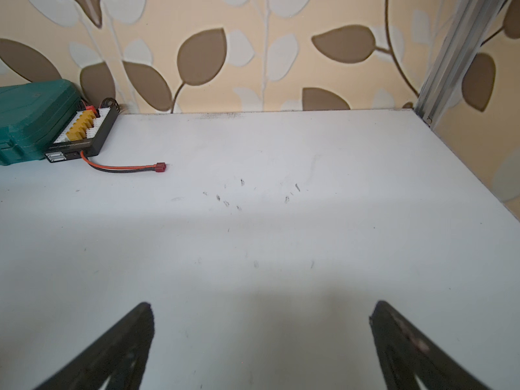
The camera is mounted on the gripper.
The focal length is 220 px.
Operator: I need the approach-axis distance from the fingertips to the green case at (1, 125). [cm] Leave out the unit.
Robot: 25
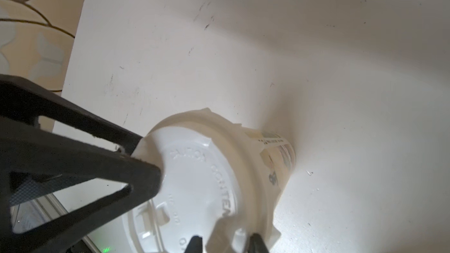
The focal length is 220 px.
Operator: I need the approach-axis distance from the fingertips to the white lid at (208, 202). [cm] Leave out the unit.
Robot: 2
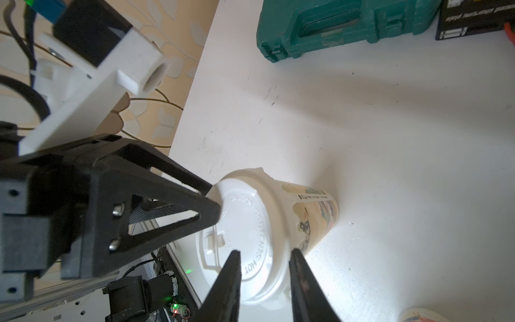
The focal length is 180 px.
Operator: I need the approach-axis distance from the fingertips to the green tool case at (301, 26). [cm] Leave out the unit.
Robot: 28
